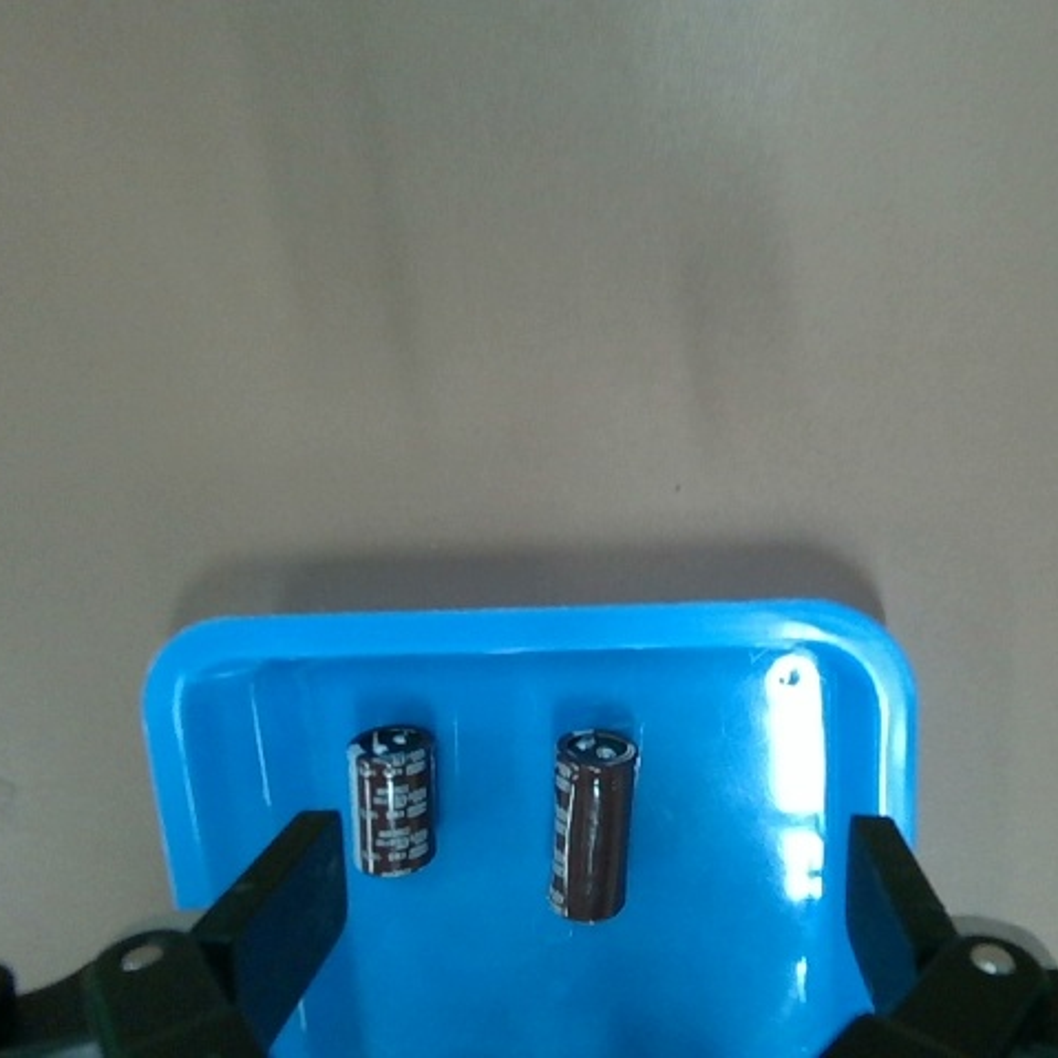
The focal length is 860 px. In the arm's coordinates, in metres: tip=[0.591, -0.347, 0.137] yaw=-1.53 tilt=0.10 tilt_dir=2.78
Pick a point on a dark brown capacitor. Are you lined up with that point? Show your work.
Dark brown capacitor: pixel (595, 760)
Going straight down, the gripper lands at: (638, 634)
Error right in the image ≈ -0.013 m
Error up in the image ≈ -0.036 m
Image right, in the arm's axes = (cos(yaw), sin(yaw)) = (cos(-1.53), sin(-1.53)) = (0.041, -0.999)
Image up, in the arm's axes = (-sin(yaw), cos(yaw)) = (0.999, 0.041)
Move = error right × image right + error up × image up = -0.013 × (0.041, -0.999) + (-0.036) × (0.999, 0.041) = (-0.036, 0.012) m
Target = tip + move = (0.591, -0.347) + (-0.036, 0.012) = (0.555, -0.335) m
Length of the move = √((-0.036)² + 0.012²) = 0.038 m
Lined up (within 0.02 m)? 0.038 ≥ 0.02, so no
